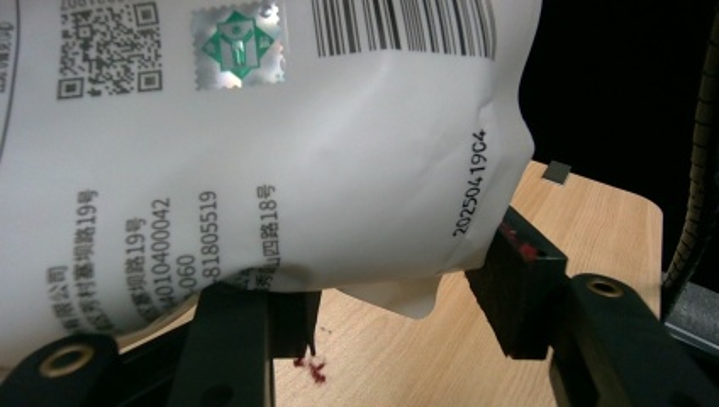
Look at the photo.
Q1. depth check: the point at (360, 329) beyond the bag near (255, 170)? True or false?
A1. true

